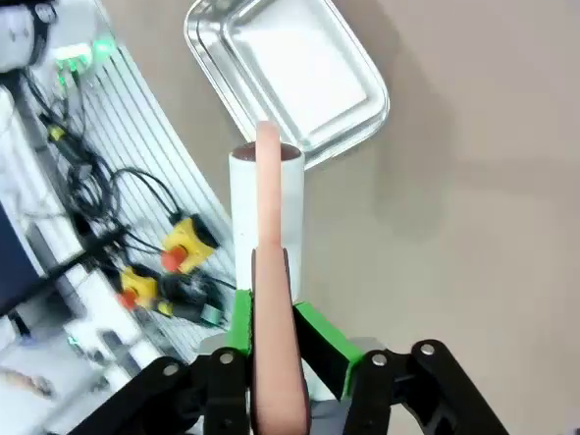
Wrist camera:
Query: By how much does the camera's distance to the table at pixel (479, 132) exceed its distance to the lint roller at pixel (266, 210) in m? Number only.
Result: 0.107
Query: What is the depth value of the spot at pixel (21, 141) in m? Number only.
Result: 0.766
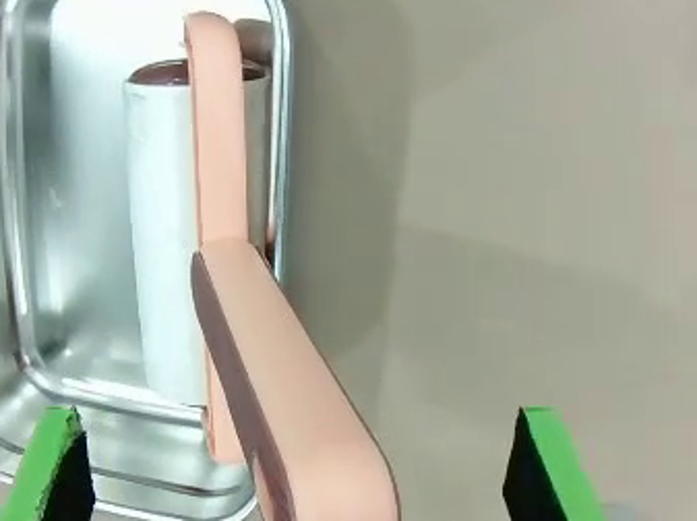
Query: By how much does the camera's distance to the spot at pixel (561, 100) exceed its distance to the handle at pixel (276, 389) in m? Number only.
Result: 0.094
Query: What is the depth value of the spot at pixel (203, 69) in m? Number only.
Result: 0.186
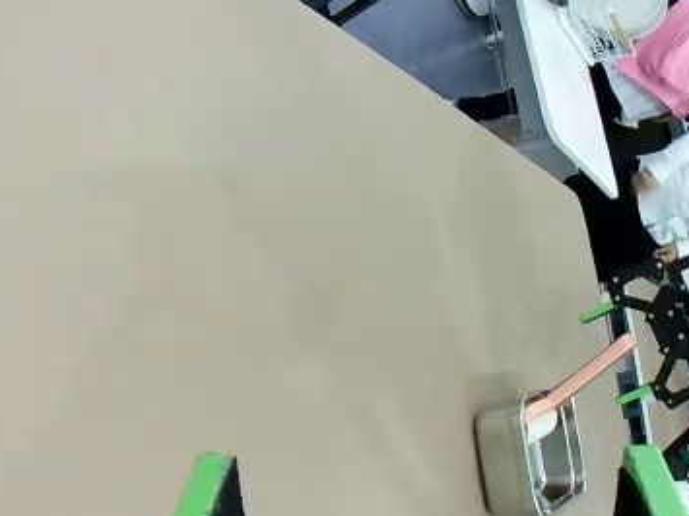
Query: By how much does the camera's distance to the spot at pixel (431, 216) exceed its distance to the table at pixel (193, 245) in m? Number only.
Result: 0.285
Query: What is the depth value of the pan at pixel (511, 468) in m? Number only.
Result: 0.626
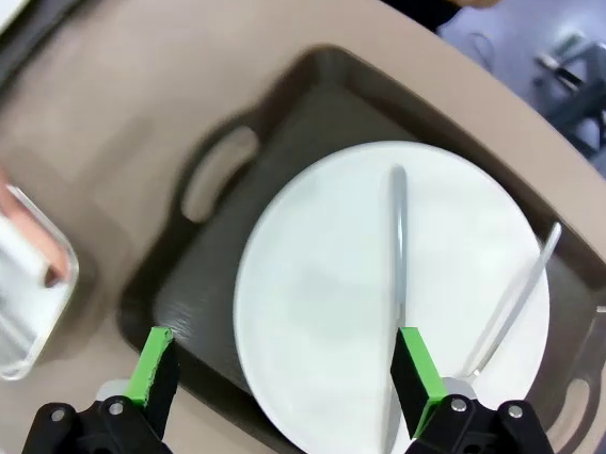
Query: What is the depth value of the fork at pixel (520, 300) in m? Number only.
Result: 0.286
